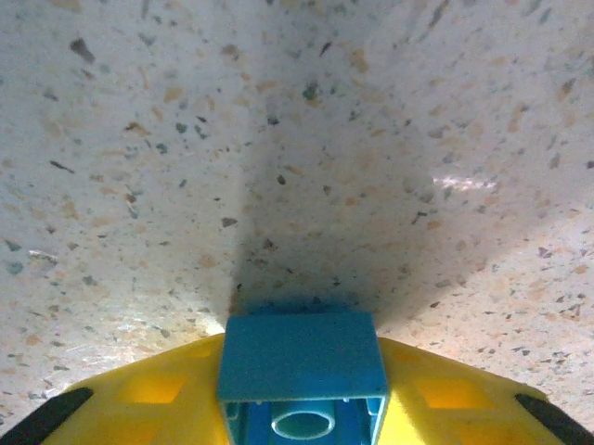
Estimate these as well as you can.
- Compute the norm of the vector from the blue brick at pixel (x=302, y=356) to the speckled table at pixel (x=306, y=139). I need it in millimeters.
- 43 mm
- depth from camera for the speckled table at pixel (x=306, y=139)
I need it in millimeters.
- 61 mm
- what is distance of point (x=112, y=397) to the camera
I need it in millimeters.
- 61 mm
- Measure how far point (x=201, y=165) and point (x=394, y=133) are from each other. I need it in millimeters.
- 33 mm
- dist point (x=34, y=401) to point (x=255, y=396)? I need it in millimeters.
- 83 mm
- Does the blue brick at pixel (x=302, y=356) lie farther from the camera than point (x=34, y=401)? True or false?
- false
